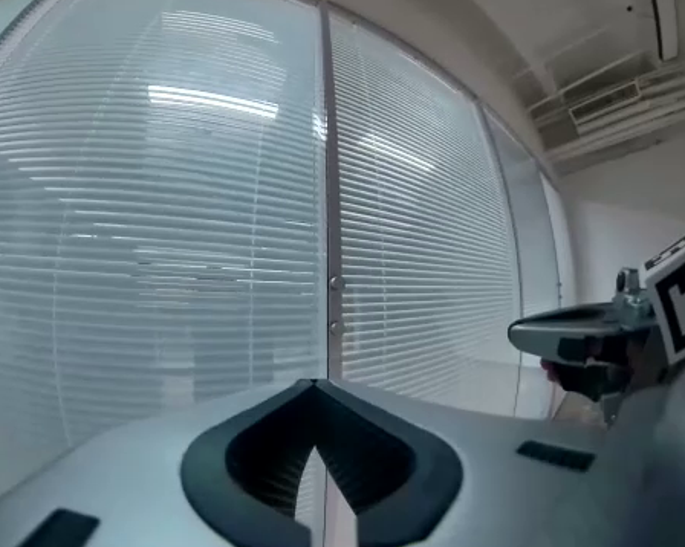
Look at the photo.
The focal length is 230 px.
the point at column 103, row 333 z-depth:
25.8 cm
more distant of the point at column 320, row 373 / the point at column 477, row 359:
the point at column 477, row 359
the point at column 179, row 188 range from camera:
35.2 cm
